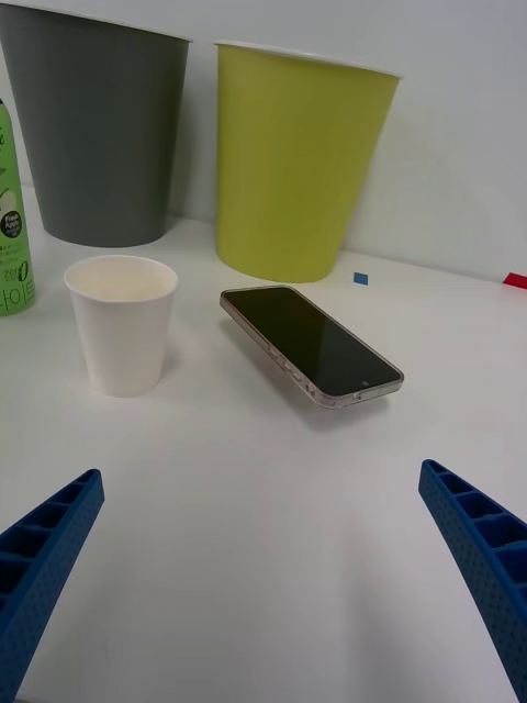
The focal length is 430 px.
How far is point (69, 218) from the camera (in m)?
0.508
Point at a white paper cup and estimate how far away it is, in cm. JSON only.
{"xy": [121, 315], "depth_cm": 26.2}
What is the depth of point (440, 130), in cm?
56.1
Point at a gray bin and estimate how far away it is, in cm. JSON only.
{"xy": [99, 125], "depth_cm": 44.9}
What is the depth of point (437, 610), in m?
0.212
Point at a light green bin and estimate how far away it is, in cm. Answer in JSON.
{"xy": [293, 155], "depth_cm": 43.8}
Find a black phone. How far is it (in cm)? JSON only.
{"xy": [328, 363], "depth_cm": 31.8}
